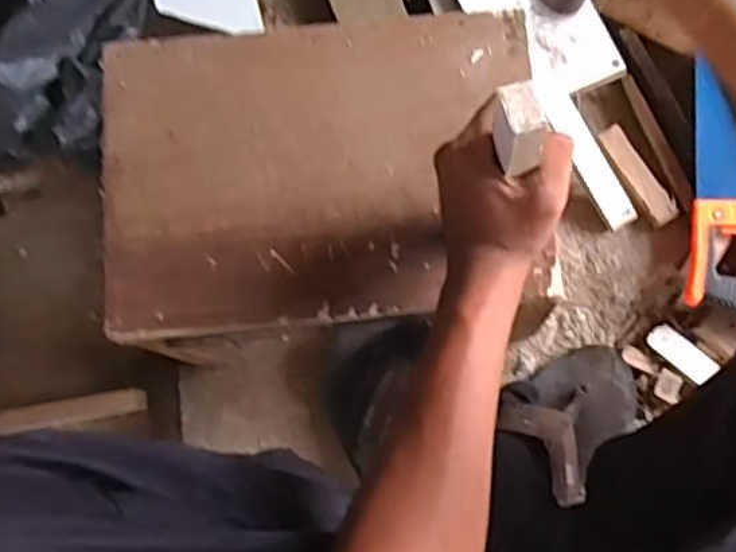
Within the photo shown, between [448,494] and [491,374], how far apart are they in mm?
77

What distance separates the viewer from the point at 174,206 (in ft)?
1.885

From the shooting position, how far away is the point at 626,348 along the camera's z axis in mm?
738

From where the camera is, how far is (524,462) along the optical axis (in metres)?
0.681

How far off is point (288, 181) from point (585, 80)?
332mm

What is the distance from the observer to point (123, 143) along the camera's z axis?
0.589 metres

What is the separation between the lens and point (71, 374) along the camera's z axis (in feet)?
2.632

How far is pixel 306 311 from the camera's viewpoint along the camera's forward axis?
1.821 ft

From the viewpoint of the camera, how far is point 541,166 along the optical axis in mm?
420

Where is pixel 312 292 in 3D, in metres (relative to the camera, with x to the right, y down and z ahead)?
(-0.034, 0.013, 0.555)

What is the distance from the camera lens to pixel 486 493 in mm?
396

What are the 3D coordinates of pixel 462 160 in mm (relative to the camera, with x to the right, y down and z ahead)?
(57, -65, 442)

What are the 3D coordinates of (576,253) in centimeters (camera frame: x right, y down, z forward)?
(21.1, -2.1, 74.8)

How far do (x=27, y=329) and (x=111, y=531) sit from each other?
0.509m

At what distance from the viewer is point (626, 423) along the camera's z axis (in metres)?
0.707

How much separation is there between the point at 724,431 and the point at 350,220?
311 mm

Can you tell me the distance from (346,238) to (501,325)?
16.0cm

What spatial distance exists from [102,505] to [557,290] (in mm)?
322
